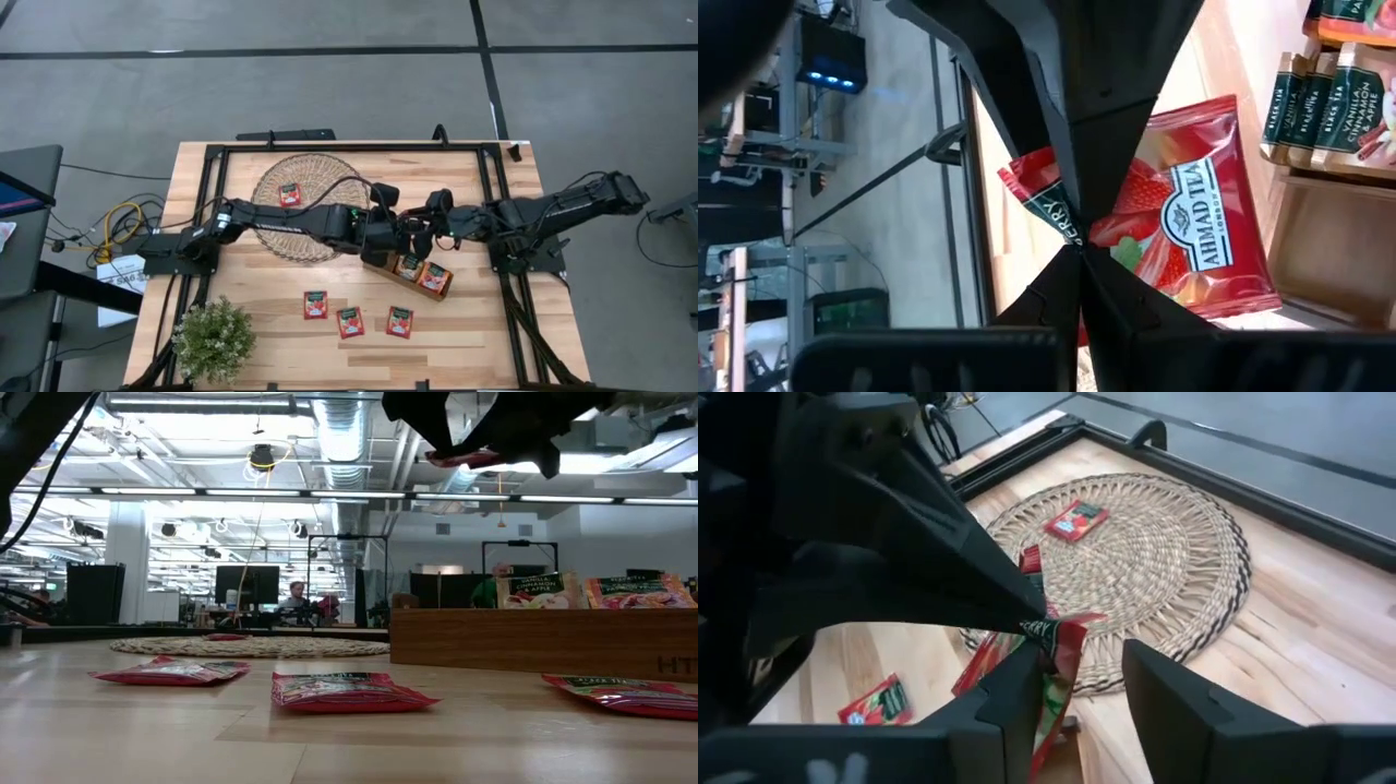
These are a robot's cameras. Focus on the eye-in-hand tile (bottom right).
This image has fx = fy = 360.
**Question:** The hanging sachet located at (1052, 681): lateral and vertical shift needed to align the TCP? Measure in m.
**Answer:** 0.009m left and 0.000m down.

**Question:** How far from the camera would you say the hanging sachet located at (1052, 681) is? Measure in m.
**Answer:** 0.095m.

